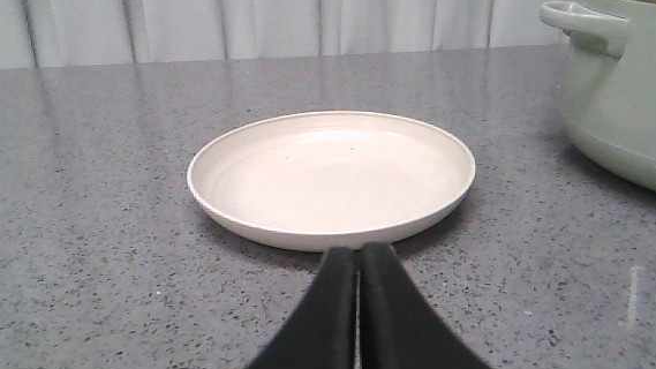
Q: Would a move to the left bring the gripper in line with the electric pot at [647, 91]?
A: no
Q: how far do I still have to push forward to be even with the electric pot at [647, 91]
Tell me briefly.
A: Estimated 24.4 cm.
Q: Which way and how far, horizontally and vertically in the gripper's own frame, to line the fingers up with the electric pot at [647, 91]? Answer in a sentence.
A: Move the gripper 18.7 cm right and 3.2 cm down.
